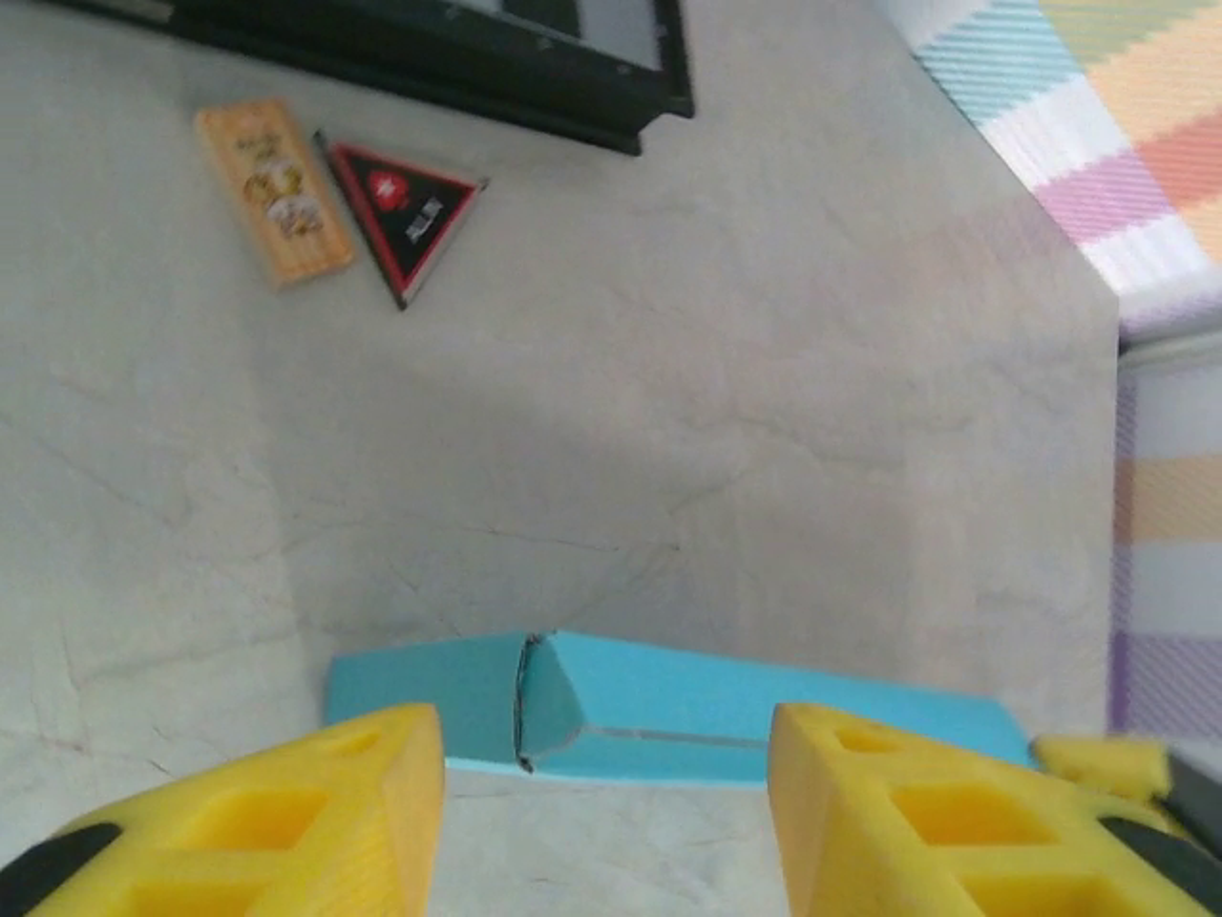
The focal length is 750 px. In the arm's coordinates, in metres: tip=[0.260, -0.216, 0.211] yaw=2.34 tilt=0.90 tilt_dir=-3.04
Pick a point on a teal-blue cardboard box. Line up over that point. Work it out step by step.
Teal-blue cardboard box: pixel (548, 705)
Spot straight below the gripper: (235, 670)
Error right in the picture ≈ 0.028 m
Error up in the picture ≈ -0.002 m
Picture right, in the arm's axes = (cos(yaw), sin(yaw)) = (cos(2.34), sin(2.34)) = (-0.696, 0.718)
Picture up, in the arm's axes = (-sin(yaw), cos(yaw)) = (-0.718, -0.696)
Move = error right · picture right + error up · picture up = 0.028 · (-0.696, 0.718) + (-0.002) · (-0.718, -0.696) = (-0.018, 0.021) m
Goal = tip + move = (0.260, -0.216) + (-0.018, 0.021) = (0.242, -0.195) m
Distance to move = √((-0.018)² + 0.021²) = 0.028 m
Lined up before the move (within 0.02 m)? 0.028 ≥ 0.02, so no
